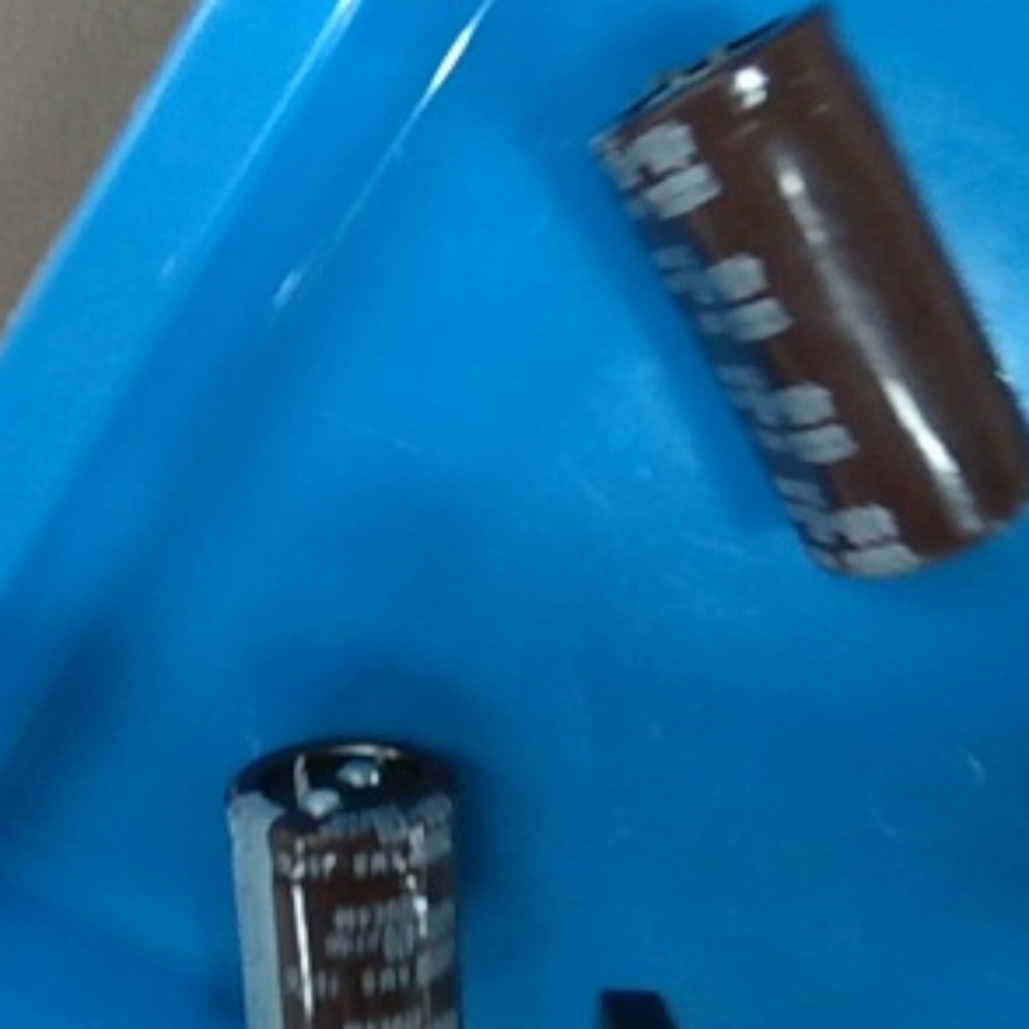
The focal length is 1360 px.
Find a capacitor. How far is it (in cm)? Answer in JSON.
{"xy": [351, 939], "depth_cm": 16.7}
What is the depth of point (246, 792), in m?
0.176
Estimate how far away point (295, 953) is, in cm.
16.8
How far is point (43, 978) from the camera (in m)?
0.199
